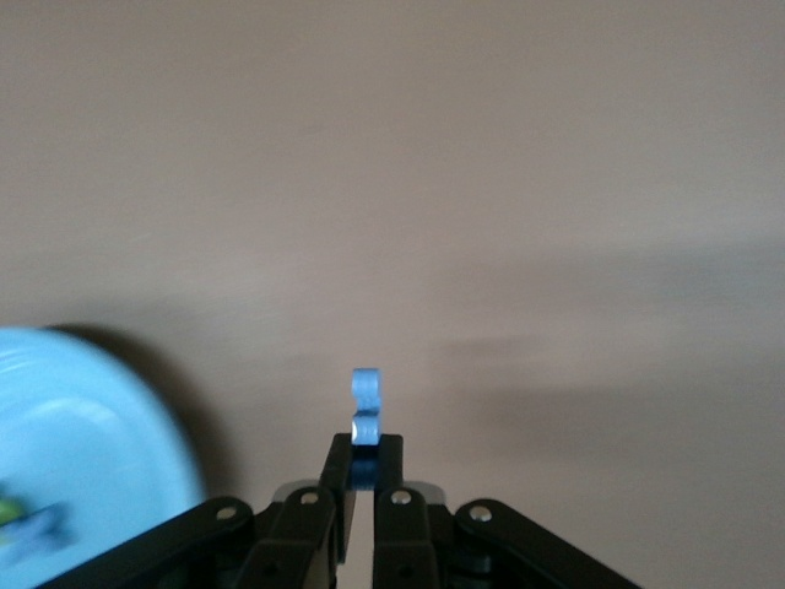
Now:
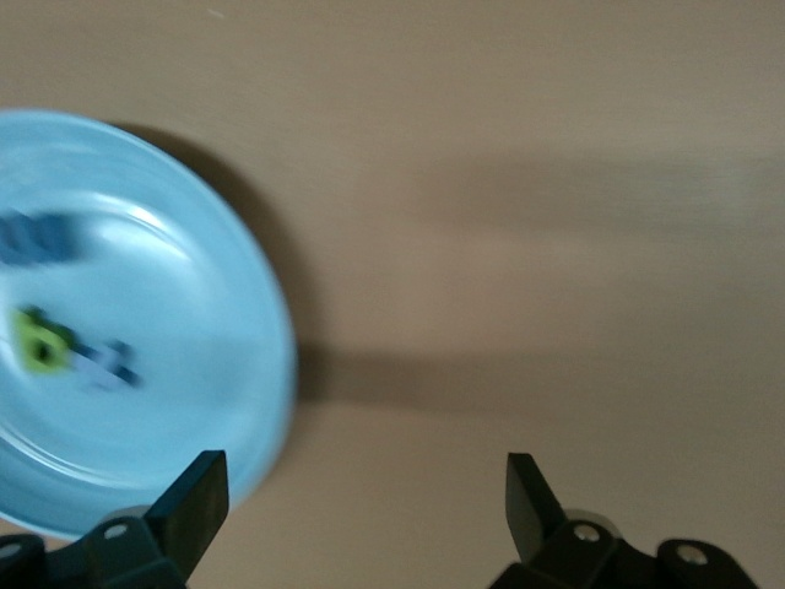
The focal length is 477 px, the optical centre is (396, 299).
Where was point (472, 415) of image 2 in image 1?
[371, 557]
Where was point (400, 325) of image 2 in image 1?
[294, 475]
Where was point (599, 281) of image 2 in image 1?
[462, 418]
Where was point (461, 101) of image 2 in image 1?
[320, 281]
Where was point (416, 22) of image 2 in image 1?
[278, 228]
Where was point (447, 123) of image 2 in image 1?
[311, 300]
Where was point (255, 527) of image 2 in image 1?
out of view
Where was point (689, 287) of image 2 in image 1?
[546, 415]
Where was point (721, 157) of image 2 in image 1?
[543, 301]
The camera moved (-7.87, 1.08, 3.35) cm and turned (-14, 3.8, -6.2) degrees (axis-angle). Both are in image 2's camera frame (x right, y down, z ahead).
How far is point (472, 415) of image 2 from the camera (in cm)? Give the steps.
Match in image 1: (371, 557)
Lens distortion: small
Corrected for the turn = (371, 557) rotated by (14, -3.8, 6.2) degrees = (323, 418)
Disparity in x = 323 - 472 = -149 px
Pixels from centre = 323 - 396 = -73 px
Depth = (focal length × move right - pixels from centre × move ahead) / disparity = (477 × (-7.87) - (-73) × 3.35) / (-149) = (-3753.99 - (-244.55)) / (-149) = -3509.44 / (-149) = 23.6 cm
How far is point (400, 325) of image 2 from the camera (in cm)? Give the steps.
Match in image 1: (294, 475)
Lens distortion: small
Corrected for the turn = (294, 475) rotated by (14, -3.8, 6.2) degrees = (255, 340)
Disparity in x = 255 - 400 = -145 px
Pixels from centre = 255 - 396 = -141 px
Depth = (focal length × move right - pixels from centre × move ahead) / disparity = (477 × (-7.87) - (-141) × 3.35) / (-145) = (-3753.99 - (-472.35)) / (-145) = -3281.64 / (-145) = 22.6 cm
